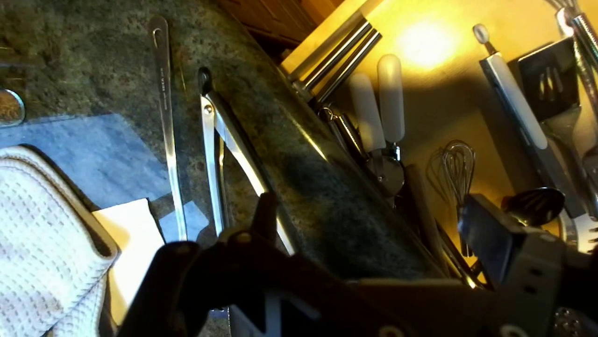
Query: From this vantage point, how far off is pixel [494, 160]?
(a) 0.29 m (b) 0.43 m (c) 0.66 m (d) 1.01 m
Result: b
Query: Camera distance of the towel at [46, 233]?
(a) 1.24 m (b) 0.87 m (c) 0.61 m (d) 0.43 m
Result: d
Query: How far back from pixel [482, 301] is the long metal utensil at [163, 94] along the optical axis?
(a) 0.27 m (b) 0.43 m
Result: a
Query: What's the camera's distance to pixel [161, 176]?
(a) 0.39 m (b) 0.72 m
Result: a
